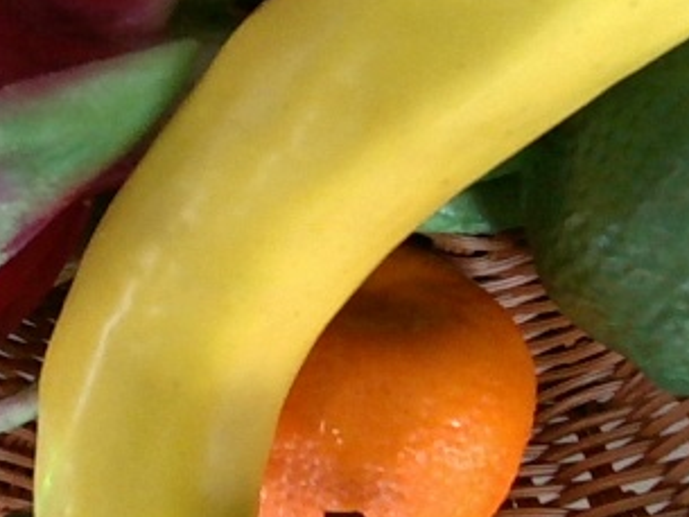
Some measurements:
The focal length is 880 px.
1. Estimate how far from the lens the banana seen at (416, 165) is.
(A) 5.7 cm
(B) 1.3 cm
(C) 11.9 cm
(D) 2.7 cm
C
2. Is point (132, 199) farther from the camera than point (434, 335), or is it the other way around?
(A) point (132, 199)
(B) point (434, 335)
B
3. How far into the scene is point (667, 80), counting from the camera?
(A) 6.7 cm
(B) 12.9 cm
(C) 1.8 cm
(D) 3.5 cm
B
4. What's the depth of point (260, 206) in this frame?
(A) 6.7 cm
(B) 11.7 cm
B
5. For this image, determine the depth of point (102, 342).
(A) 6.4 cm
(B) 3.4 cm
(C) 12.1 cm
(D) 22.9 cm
C
